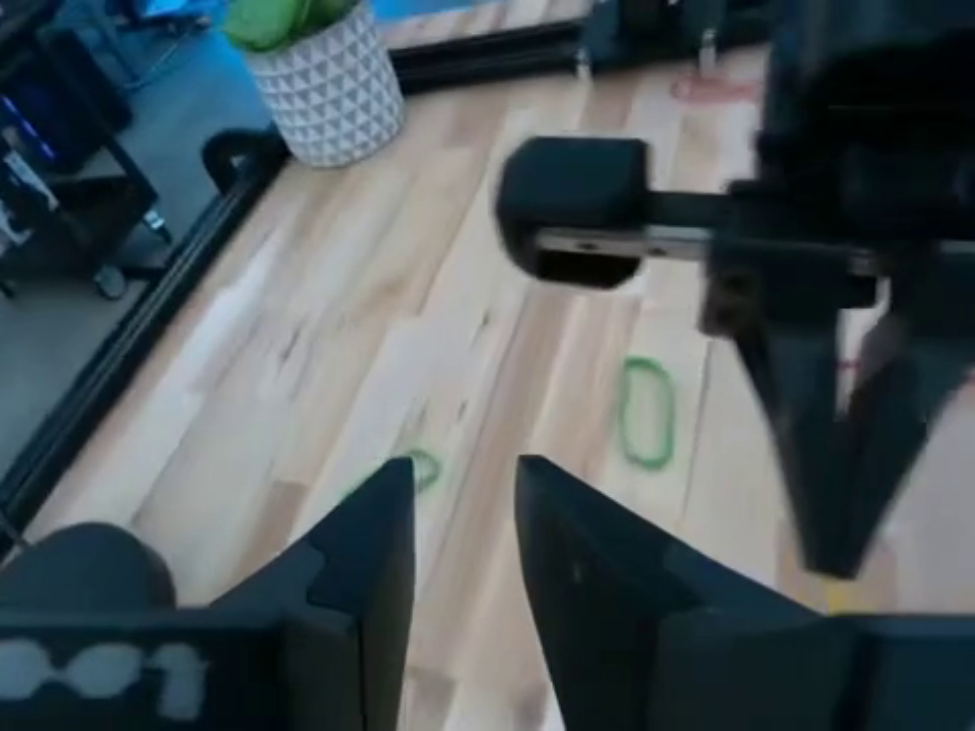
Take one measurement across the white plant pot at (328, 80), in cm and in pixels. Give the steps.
Actual span ≈ 12.6 cm
Opposite edges: (274, 119), (391, 67)
Span in the image = √((391 - 274)² + (119 - 67)²) = 128 px
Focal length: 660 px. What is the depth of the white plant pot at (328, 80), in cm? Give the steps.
Distance from the camera = focal length · actual span / span in the image = 660 · 12.6 / 128 = 65.0 cm
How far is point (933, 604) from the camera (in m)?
0.28
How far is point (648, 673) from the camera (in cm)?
6.3
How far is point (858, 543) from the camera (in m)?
0.15
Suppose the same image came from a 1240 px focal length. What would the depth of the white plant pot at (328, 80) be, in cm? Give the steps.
Distance from the camera = focal length · actual span / span in the image = 1240 · 12.6 / 128 = 122.1 cm
